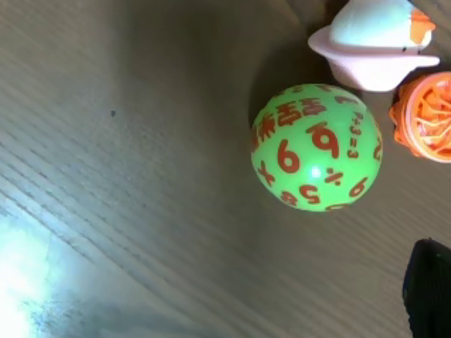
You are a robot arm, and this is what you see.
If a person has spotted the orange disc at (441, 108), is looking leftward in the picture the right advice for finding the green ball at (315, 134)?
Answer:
yes
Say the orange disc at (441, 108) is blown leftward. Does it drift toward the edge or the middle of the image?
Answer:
the middle
